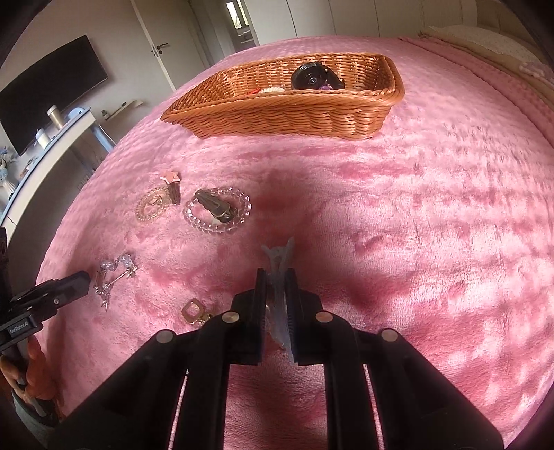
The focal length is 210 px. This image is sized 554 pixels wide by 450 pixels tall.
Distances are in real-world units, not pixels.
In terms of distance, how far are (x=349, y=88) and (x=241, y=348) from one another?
334mm

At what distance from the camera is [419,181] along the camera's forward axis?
14.2 centimetres

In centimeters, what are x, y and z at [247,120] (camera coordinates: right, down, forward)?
(-3.2, -11.5, 21.5)

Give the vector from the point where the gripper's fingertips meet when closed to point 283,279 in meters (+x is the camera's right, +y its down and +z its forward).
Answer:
(0.003, -0.004, -0.006)

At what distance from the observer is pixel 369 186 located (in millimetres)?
151

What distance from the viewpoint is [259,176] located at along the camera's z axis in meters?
0.186

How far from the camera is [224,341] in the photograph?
6.5 centimetres

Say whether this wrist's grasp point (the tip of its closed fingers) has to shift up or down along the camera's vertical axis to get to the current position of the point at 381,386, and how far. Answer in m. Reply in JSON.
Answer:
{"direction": "down", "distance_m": 0.017}

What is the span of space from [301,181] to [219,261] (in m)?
0.089

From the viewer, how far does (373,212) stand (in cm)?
13.7

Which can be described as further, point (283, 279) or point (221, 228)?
point (221, 228)

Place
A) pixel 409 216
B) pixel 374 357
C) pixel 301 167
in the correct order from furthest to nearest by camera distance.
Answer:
pixel 301 167 > pixel 409 216 > pixel 374 357

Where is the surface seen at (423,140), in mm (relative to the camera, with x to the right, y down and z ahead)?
(153, -88, 170)

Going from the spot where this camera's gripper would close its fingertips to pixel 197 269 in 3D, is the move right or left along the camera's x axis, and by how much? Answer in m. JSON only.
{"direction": "left", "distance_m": 0.058}

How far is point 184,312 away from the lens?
0.126 m

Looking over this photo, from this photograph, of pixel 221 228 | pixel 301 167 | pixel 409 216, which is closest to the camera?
pixel 409 216

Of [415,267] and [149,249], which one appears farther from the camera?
[149,249]

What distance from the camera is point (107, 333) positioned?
12.3 cm

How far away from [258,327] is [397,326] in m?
0.075

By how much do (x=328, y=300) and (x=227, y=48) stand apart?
416.1cm

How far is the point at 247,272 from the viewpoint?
134mm

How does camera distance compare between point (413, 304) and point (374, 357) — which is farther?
point (413, 304)

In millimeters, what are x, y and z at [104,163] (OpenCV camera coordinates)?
(-436, -155, 396)

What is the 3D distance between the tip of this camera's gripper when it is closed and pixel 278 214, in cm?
5.2

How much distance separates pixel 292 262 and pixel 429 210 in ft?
0.346

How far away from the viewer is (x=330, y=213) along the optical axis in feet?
0.476

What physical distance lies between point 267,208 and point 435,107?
11.10 inches
